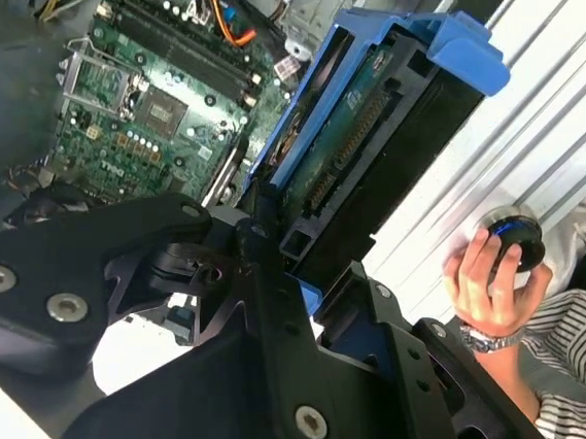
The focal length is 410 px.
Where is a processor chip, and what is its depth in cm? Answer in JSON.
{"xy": [161, 112], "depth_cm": 41.3}
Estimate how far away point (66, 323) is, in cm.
6.4
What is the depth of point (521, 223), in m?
0.447
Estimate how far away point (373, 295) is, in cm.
12.3
